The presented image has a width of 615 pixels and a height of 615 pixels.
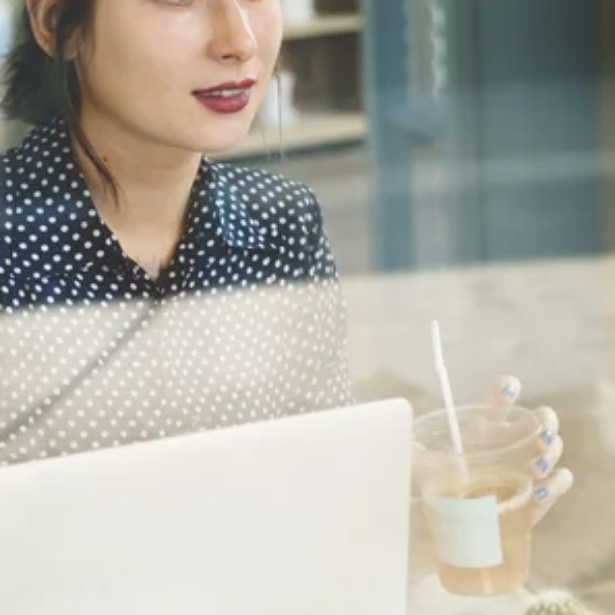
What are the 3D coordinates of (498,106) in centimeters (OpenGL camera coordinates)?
(28, 29, -280)

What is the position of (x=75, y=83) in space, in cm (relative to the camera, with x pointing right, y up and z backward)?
(-19, 18, -156)

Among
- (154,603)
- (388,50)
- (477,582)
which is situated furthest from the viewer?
(388,50)

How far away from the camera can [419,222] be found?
2450mm

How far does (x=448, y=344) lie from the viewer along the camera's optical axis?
8.71ft

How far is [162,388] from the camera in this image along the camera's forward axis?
64.1 inches

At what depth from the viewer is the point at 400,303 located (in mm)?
2336

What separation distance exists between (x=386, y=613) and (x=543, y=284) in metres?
1.61

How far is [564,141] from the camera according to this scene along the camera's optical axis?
2881 millimetres

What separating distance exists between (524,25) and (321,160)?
35.1 inches

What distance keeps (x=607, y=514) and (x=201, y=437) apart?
184cm

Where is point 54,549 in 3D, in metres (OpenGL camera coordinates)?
(-0.15, -0.15, -1.16)

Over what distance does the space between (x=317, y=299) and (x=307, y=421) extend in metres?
0.49

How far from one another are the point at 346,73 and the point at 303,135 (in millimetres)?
149

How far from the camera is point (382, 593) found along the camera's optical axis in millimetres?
1259

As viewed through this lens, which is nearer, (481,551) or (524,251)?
(481,551)

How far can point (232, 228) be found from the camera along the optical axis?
1632mm

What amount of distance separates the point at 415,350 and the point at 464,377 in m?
0.43

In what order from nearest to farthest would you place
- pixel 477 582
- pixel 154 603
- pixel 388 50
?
1. pixel 154 603
2. pixel 477 582
3. pixel 388 50

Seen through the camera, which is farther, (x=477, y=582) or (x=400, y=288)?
(x=400, y=288)

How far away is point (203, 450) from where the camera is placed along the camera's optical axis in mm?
1180

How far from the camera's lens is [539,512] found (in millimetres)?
1564

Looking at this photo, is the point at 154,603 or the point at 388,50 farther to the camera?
the point at 388,50
